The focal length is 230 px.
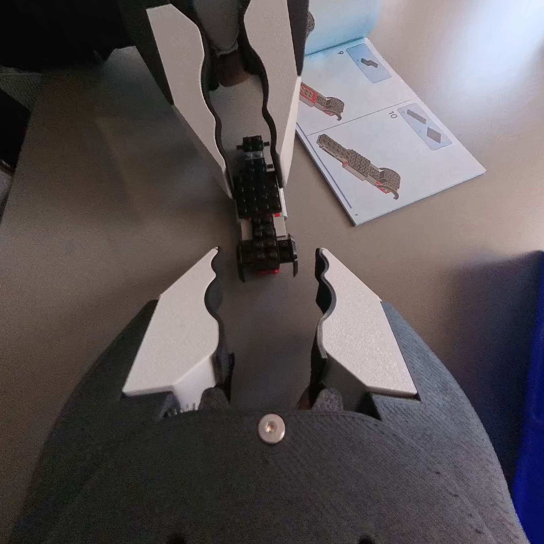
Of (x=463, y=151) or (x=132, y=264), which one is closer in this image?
(x=132, y=264)

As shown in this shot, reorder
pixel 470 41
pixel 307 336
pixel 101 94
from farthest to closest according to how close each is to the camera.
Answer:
pixel 470 41 → pixel 101 94 → pixel 307 336

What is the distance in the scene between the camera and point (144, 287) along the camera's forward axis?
16.4cm

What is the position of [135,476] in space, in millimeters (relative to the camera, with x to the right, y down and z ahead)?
(-26, 39, 43)

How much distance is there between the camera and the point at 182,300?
0.091 metres

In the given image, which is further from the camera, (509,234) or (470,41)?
(470,41)

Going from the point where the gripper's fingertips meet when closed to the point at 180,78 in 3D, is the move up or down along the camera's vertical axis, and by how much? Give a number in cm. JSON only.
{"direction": "up", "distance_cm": 9.7}

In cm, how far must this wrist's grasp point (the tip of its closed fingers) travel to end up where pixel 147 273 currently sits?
9.2

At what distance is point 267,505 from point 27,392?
0.186 metres

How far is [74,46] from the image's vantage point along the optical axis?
0.724ft

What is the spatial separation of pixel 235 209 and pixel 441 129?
0.670ft

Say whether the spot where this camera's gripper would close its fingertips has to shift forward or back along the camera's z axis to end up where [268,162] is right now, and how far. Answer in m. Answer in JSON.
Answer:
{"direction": "forward", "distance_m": 0.044}

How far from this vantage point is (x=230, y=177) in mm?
160

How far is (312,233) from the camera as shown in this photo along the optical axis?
0.580 ft

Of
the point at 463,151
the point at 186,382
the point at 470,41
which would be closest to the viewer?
the point at 186,382

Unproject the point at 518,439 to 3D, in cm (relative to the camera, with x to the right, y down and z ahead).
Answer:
(14.3, 9.7, 13.3)

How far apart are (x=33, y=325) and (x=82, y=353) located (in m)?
0.042

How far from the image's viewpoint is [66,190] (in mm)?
191

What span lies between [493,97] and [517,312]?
213mm

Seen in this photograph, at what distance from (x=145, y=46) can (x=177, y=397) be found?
17.5 cm

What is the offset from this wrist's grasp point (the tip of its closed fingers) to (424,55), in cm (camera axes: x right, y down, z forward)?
(16.3, -21.5, 8.9)

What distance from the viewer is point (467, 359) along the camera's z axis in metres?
0.147

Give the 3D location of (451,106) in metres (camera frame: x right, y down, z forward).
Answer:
(0.172, -0.158, 0.218)

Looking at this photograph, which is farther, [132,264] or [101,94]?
[101,94]

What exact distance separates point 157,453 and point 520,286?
0.233m

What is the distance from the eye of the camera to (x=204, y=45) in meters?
0.127

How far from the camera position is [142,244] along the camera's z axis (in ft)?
0.573
